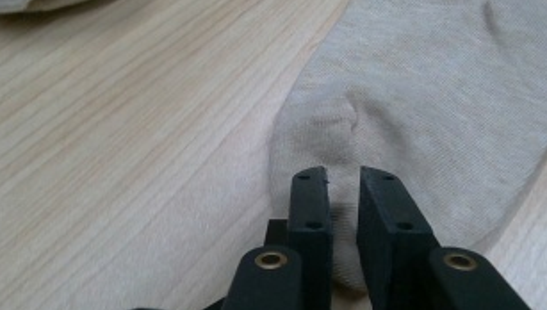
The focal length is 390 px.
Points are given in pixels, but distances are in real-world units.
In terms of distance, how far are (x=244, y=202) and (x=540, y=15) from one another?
12.9 centimetres

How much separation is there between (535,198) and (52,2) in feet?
0.581

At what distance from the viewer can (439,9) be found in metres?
0.140

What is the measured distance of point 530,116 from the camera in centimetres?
12.2

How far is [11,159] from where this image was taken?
13.3cm

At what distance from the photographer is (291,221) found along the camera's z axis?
7.4 centimetres

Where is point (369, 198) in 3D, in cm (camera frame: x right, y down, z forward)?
(2.1, 0.9, 8.2)

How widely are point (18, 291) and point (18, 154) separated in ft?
0.149

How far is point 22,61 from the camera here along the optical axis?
15.1 centimetres

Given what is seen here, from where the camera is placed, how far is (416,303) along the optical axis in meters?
0.067

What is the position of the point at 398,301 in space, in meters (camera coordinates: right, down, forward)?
(0.023, 0.027, 0.069)

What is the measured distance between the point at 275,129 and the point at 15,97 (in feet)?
0.306

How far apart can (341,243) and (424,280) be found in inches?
1.25

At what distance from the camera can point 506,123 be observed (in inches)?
4.80

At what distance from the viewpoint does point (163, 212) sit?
0.393ft

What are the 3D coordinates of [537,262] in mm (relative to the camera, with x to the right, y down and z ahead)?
(76, 31, 104)

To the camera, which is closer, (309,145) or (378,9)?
(309,145)

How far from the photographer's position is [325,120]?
10.9 centimetres

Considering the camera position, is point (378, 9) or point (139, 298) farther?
point (378, 9)

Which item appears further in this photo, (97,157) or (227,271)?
(97,157)

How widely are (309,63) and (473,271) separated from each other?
0.321 ft
